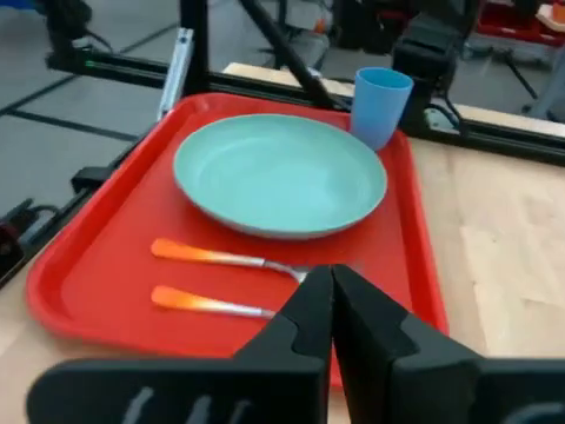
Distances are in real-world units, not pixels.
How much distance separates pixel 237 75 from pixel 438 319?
1.765 feet

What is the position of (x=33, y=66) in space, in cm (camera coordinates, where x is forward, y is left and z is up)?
(266.7, 172.1, 100.5)

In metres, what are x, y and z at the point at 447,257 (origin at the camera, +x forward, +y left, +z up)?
(0.401, -0.175, -0.048)

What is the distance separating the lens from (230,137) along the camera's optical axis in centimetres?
50.9

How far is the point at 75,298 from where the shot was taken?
1.045ft

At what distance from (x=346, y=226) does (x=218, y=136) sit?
0.733 feet

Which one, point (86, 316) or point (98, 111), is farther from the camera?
point (98, 111)

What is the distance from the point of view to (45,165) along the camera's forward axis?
6.068 ft

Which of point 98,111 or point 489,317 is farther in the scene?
point 98,111

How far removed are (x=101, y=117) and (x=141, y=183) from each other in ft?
6.863

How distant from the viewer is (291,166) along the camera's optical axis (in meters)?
0.491

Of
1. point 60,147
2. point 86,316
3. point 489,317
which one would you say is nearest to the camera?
point 86,316

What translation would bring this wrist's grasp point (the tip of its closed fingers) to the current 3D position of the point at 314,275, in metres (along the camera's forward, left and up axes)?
(-0.011, 0.005, 0.003)

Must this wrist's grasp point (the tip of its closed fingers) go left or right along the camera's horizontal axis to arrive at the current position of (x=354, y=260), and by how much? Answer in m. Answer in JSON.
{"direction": "right", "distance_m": 0.059}

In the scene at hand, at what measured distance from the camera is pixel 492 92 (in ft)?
9.528

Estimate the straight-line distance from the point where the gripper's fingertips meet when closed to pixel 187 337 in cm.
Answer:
22.5

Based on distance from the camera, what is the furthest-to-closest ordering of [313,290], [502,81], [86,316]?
[502,81] > [86,316] > [313,290]

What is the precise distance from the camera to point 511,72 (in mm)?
3280

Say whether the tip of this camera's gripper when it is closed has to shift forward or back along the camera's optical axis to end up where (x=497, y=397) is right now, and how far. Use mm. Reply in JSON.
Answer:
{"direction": "back", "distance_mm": 73}

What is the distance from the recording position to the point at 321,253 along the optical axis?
0.385 metres

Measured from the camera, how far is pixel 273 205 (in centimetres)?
43.1

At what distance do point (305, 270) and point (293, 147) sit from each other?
21.2 cm

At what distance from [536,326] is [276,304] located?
239 millimetres

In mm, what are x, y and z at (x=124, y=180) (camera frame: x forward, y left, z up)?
(422, 173, 34)

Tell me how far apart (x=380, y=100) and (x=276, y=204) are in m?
0.202

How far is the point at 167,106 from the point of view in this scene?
1.864 ft
